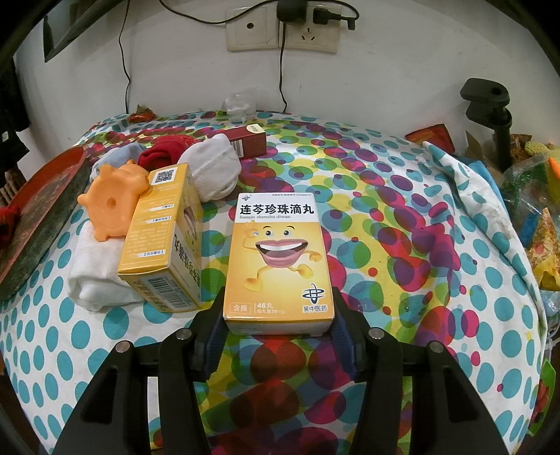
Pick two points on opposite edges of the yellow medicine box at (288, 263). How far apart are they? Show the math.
True span ~ 4.8 cm
Endpoints: (228, 262), (326, 264)
Apparent span = sqrt((326 - 228)**2 + (264 - 262)**2) = 98 px
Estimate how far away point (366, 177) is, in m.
0.18
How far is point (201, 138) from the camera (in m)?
0.23
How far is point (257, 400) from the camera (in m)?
0.07
